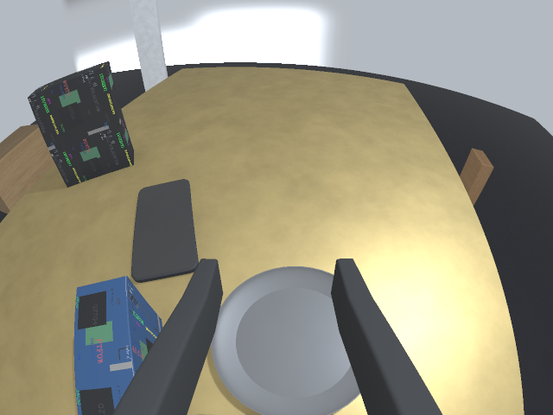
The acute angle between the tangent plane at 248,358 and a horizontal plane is 0°.
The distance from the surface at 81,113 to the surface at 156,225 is 22.1 centimeters.
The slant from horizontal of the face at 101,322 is 0°.
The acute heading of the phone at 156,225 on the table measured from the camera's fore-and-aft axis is 17°.
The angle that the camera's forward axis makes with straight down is 46°.
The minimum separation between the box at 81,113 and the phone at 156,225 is 8.6 centimeters.
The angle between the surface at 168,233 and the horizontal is 0°.
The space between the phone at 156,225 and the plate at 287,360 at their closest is 5.2 centimeters.
